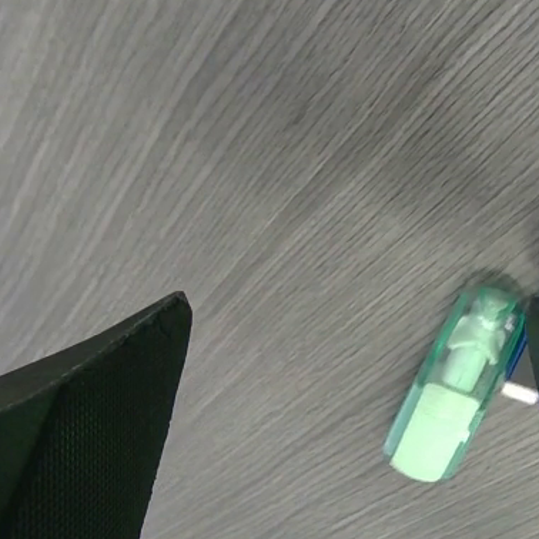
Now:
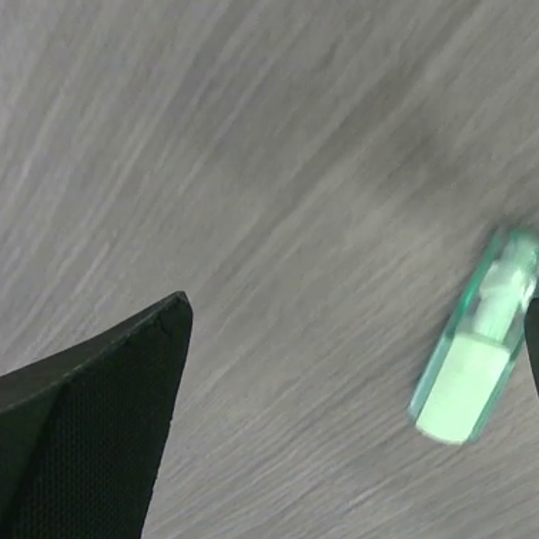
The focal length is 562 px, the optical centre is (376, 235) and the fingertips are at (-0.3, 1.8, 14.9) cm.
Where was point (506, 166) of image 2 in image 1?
[475, 221]
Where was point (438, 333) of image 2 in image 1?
[411, 378]
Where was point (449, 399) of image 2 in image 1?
[422, 441]
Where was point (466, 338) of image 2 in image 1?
[437, 387]
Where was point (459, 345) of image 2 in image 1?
[430, 393]
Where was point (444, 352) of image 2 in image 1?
[415, 399]
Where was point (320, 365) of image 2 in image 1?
[300, 400]
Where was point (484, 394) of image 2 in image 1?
[455, 438]
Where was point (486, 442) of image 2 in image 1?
[462, 479]
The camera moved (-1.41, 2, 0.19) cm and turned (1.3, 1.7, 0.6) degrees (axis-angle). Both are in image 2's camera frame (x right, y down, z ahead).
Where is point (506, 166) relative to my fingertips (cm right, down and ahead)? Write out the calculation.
In image 1: (475, 221)
Lens distortion: small
Without the rotation = (475, 221) rotated by (-1.3, -1.7, -0.6) degrees = (458, 233)
Disparity in y = 233 - 166 = 67 px
Pixels from centre = 233 - 235 = -2 px
Depth = (focal length * move down - pixels from centre * move ahead) / disparity = (562 * 2 - (-2) * 0.19) / 67 = (1124 - (-0.38)) / 67 = 1124.38 / 67 = 16.8 cm
Right of the camera = (x - centre x) * depth / focal length = (506 - 376) * 16.8 / 562 = 3.9 cm
Down from the camera = (y - centre y) * depth / focal length = (166 - 235) * 16.8 / 562 = -2.1 cm
Offset = (right, down, depth) - fingertips = (3.9, -2.1, 16.8) - (-0.3, 1.8, 14.9) = (4.2, -3.9, 1.9) cm
Between the fingers? no
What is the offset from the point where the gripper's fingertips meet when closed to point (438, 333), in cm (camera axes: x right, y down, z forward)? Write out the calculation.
In image 1: (411, 378)
Lens distortion: small
Without the rotation = (411, 378) rotated by (-1.3, -1.7, -0.6) degrees = (396, 391)
Disparity in y = 391 - 333 = 58 px
Pixels from centre = 391 - 235 = 156 px
Depth = (focal length * move down - pixels from centre * move ahead) / disparity = (562 * 2 - 156 * 0.19) / 58 = (1124 - 29.64) / 58 = 1094.36 / 58 = 18.9 cm
Right of the camera = (x - centre x) * depth / focal length = (438 - 376) * 18.9 / 562 = 2.1 cm
Down from the camera = (y - centre y) * depth / focal length = (333 - 235) * 18.9 / 562 = 3.3 cm
Offset = (right, down, depth) - fingertips = (2.1, 3.3, 18.9) - (-0.3, 1.8, 14.9) = (2.4, 1.5, 4.0) cm
Between the fingers? no
